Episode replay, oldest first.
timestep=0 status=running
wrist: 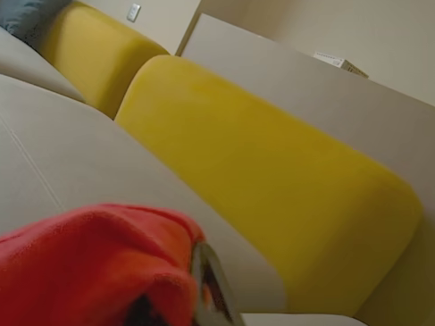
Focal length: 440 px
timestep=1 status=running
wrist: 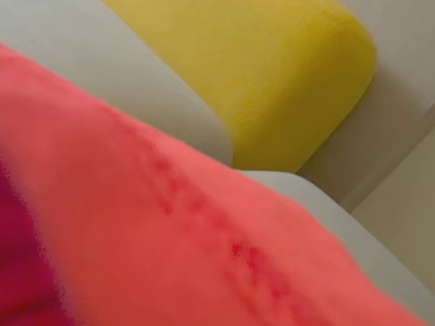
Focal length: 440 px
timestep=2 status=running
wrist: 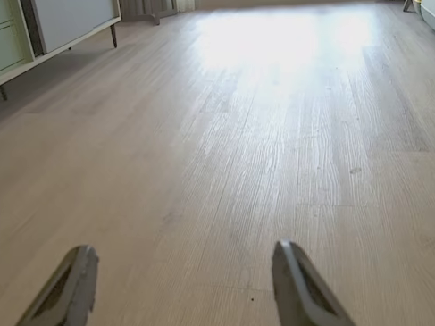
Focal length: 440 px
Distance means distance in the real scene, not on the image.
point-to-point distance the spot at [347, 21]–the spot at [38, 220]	7.5 ft
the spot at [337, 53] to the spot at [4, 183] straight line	5.2 ft
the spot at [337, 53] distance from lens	7.0 ft
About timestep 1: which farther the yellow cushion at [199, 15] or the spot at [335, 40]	The yellow cushion at [199, 15]
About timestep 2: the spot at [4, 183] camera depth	4.0 ft
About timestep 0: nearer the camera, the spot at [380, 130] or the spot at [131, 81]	The spot at [380, 130]
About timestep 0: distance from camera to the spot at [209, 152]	4.1 ft
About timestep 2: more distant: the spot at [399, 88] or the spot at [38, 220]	The spot at [399, 88]
